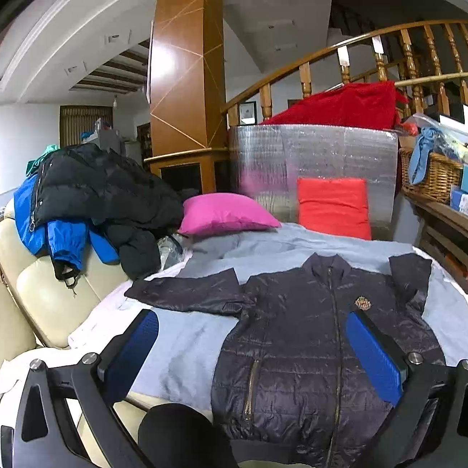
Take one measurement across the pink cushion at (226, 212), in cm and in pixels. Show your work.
Physical size ≈ 33.6 cm
Opposite edges: (183, 217), (264, 208)
Size in the image = √((264 − 183)² + (217 − 208)²) = 81 px
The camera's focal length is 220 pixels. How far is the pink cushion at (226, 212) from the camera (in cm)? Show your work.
Depth = focal length × physical size ÷ size in the image = 220 × 33.6 ÷ 81 = 91.3 cm
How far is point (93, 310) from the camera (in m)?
0.563
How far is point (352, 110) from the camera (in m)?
0.984
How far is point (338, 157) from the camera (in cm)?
111.6
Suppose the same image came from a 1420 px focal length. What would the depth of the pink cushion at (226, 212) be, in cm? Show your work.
Depth = focal length × physical size ÷ size in the image = 1420 × 33.6 ÷ 81 = 589.0 cm
